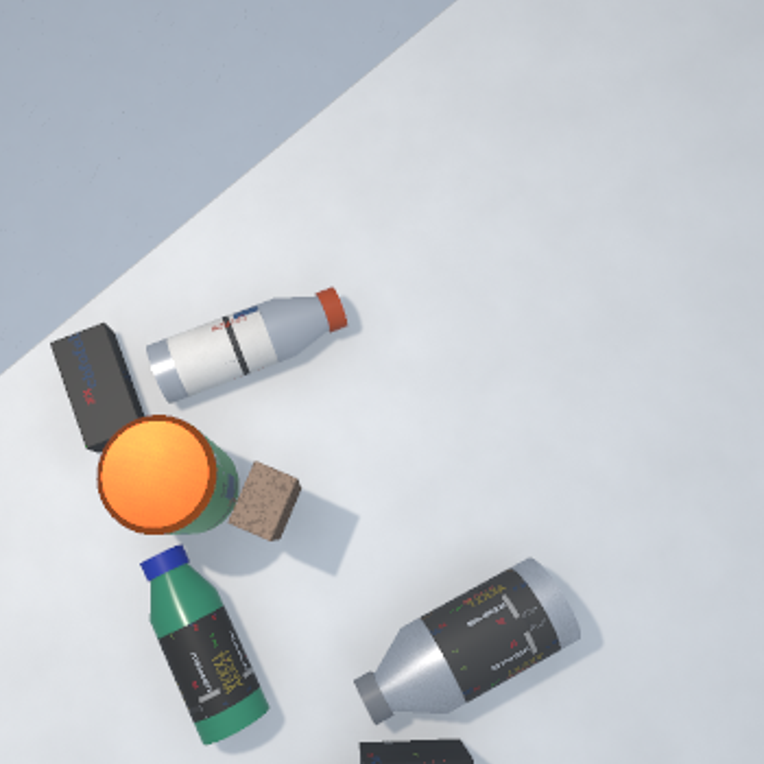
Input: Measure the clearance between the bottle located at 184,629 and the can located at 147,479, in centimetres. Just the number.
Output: 0.6
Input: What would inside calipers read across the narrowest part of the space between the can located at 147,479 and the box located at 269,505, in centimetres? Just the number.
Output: 1.2
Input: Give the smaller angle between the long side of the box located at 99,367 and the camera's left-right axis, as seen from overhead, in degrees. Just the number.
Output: 67
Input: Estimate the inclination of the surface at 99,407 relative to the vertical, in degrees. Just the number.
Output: 90
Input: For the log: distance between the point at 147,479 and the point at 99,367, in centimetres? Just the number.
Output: 13.8
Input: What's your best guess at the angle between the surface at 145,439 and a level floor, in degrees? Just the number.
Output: 0
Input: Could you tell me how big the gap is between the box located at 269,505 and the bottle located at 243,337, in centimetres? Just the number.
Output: 6.8
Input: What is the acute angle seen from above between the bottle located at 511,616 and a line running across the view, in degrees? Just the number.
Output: 28
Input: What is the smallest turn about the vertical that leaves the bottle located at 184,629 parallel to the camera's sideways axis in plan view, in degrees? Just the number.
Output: 63
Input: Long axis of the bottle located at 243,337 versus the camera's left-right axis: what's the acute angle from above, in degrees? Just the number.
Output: 22
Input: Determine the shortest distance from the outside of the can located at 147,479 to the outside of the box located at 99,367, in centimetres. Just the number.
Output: 1.7
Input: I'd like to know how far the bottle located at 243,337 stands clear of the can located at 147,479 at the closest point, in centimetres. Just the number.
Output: 2.5
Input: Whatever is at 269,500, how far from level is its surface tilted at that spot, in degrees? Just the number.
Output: 1
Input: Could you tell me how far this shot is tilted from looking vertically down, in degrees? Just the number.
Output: 12
